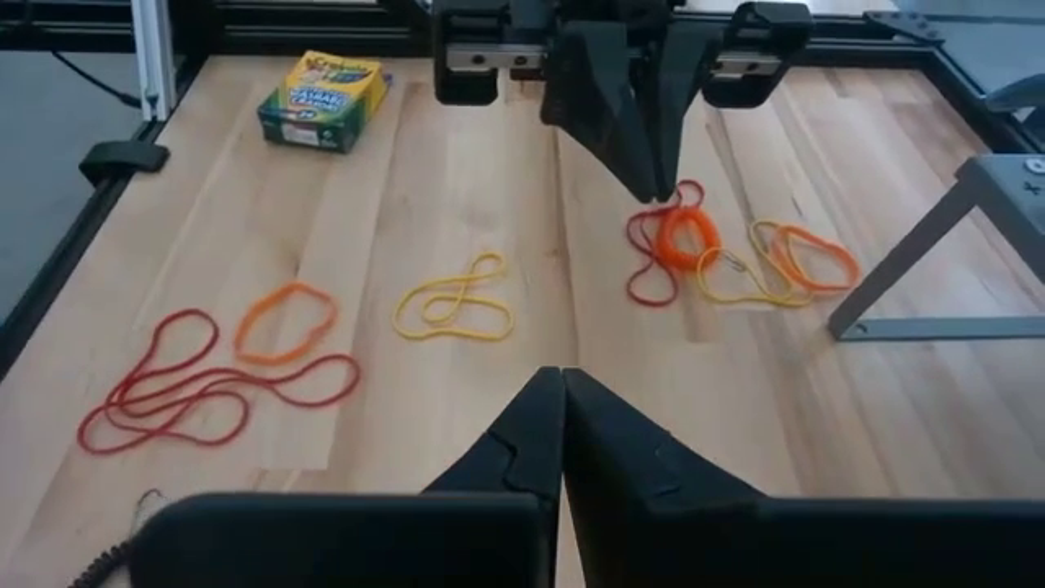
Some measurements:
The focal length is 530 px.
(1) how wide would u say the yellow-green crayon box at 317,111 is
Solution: Maybe 8.3 cm.
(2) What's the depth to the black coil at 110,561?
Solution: It's 24.6 cm away.
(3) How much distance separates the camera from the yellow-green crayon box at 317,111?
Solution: I'd say 42.6 cm.
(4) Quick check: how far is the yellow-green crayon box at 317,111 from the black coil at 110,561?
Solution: My estimate is 32.9 cm.
